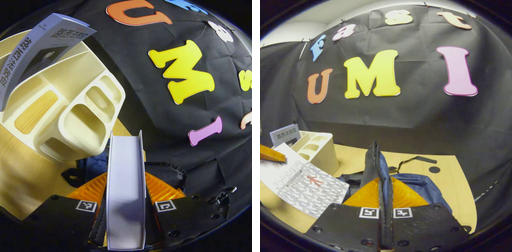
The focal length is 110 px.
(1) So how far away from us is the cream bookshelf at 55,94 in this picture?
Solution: approximately 0.289 m
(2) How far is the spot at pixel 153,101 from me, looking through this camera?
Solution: approximately 0.548 m
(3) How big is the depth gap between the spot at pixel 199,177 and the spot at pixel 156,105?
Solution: approximately 0.090 m
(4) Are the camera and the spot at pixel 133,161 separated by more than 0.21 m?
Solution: no
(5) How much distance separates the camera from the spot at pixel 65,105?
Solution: approximately 0.311 m
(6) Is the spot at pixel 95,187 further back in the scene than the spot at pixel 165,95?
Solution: no
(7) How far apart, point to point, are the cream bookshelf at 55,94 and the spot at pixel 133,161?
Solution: approximately 0.327 m
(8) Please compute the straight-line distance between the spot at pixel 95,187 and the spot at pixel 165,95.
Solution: approximately 0.550 m
